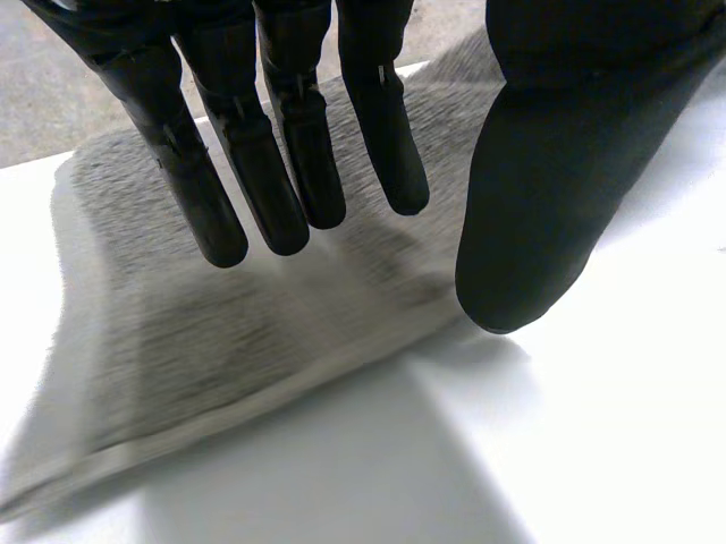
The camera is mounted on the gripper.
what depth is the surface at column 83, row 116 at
24 inches.
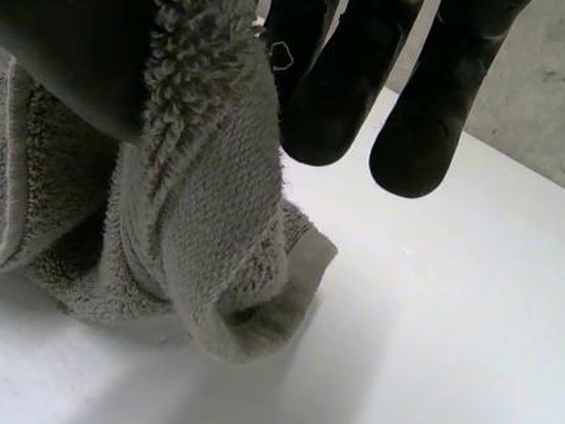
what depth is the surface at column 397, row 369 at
11 inches.
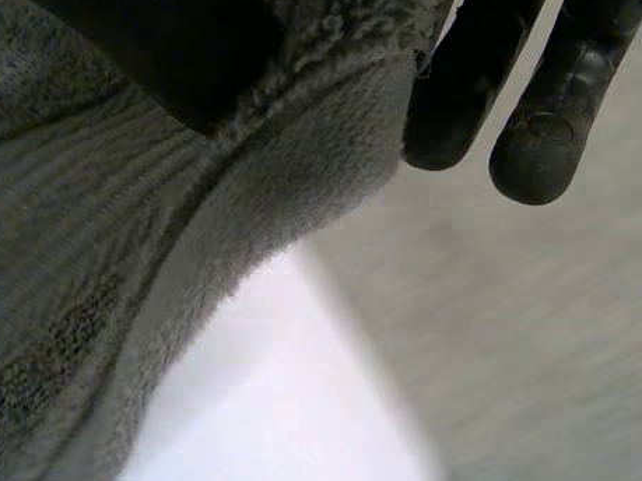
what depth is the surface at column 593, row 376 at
22 inches.
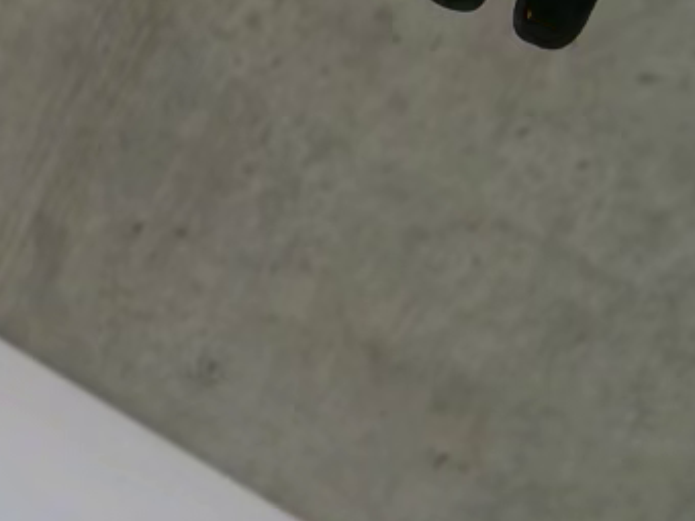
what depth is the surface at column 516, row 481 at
27 inches.
